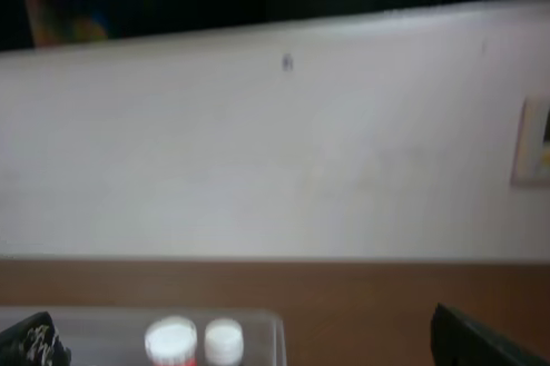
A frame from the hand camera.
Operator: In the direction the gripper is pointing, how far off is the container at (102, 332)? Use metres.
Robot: ~0.201 metres
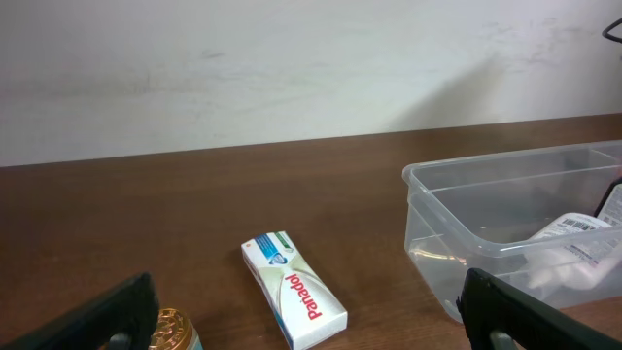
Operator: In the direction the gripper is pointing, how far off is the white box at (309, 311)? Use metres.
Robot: ~0.113 metres
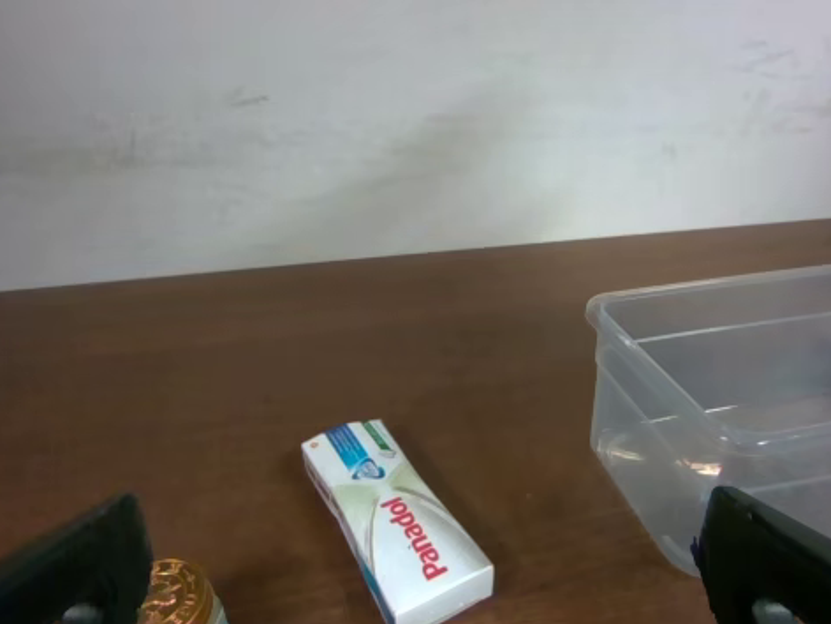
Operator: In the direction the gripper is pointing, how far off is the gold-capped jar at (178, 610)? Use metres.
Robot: ~0.069 metres
